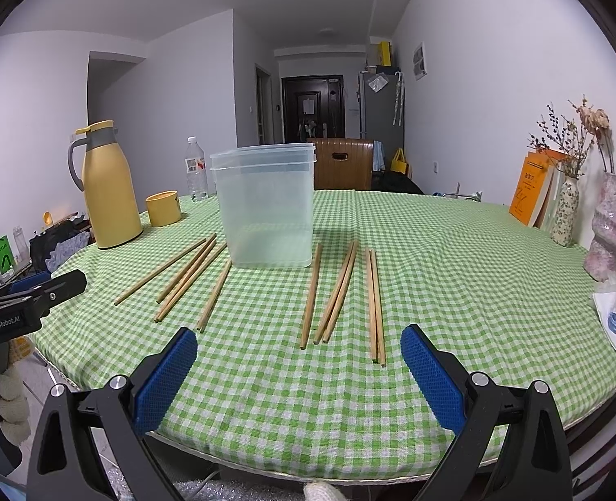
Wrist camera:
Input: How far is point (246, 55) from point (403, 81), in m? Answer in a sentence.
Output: Point (246, 55) and point (403, 81) are 2.036 m apart.
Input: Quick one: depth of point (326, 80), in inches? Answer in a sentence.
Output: Looking through the camera, point (326, 80) is about 158.0 in away.
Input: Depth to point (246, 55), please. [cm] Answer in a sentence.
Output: Measured from the camera, point (246, 55) is 253.2 cm away.
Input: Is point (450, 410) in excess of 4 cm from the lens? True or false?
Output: true
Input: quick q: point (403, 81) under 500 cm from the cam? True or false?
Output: true
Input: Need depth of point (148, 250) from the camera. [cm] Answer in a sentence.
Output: Measured from the camera, point (148, 250) is 45.9 cm away.
